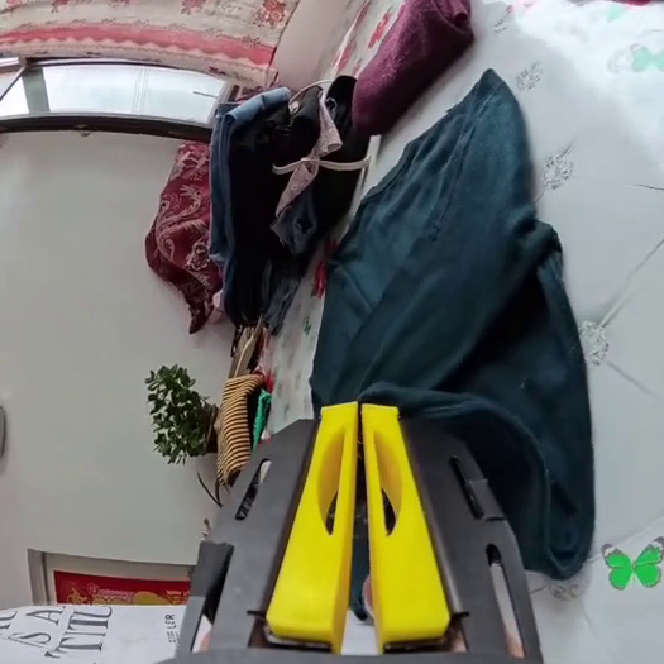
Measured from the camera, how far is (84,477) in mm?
1601

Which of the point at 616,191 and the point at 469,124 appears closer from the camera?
the point at 616,191

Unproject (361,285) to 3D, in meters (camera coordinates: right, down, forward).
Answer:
(0.044, -0.073, 0.554)

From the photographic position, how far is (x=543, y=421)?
7.95 inches

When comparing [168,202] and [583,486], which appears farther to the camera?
[168,202]

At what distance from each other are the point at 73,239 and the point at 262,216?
1.604 m

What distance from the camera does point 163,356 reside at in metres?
1.889

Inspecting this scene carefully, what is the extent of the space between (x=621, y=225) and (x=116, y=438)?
2.164m

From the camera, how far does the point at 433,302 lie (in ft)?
1.175

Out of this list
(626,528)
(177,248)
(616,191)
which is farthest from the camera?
(177,248)

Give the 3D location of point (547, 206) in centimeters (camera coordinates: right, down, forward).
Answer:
(16.4, -10.6, 24.6)

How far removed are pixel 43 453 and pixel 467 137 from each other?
7.429ft

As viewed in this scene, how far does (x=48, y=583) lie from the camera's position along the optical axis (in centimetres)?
139.5

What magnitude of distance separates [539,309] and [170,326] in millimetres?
2002

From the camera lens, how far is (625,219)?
179 mm

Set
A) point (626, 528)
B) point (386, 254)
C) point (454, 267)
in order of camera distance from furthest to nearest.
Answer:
point (386, 254) > point (454, 267) > point (626, 528)

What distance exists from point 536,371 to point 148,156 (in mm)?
2351

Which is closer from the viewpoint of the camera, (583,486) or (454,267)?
(583,486)

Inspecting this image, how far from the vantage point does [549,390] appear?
8.00 inches

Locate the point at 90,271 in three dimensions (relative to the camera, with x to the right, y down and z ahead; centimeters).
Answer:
(-134.0, -40.3, 176.0)

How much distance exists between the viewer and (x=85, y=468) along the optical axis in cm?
161.3

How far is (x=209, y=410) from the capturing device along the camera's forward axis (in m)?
1.505

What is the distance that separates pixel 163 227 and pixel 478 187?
5.617 ft
